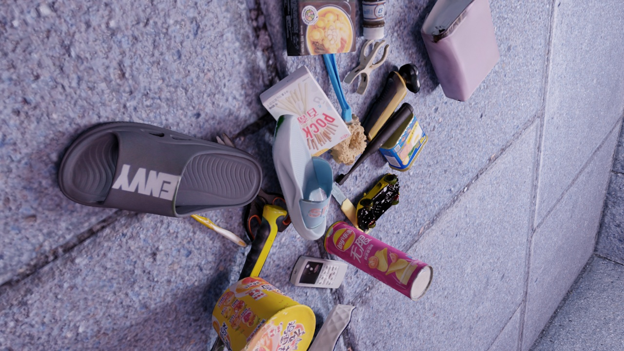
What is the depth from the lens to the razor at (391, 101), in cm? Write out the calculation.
Opposite edges: (417, 68), (362, 126)
Real size parallel to the image plane ~ 15.3 cm
Size in the image = sqrt((417 - 362)**2 + (126 - 68)**2) = 80 px
Focal length ~ 450 px
Distance = focal length * real size / size in the image = 450 * 15.3 / 80 = 86.1 cm
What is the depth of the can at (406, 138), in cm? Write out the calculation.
Opposite edges: (421, 127), (388, 164)
Real size parallel to the image plane ~ 10.2 cm
Size in the image = sqrt((421 - 388)**2 + (164 - 127)**2) = 50 px
Distance = focal length * real size / size in the image = 450 * 10.2 / 50 = 91.8 cm
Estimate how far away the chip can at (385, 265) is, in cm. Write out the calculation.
Opposite edges: (327, 229), (429, 287)
Real size parallel to the image plane ~ 22.1 cm
Size in the image = sqrt((429 - 327)**2 + (287 - 229)**2) = 117 px
Distance = focal length * real size / size in the image = 450 * 22.1 / 117 = 85.0 cm
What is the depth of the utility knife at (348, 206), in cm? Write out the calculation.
Opposite edges: (331, 192), (361, 230)
Real size parallel to the image plane ~ 9.9 cm
Size in the image = sqrt((361 - 331)**2 + (230 - 192)**2) = 48 px
Distance = focal length * real size / size in the image = 450 * 9.9 / 48 = 92.8 cm
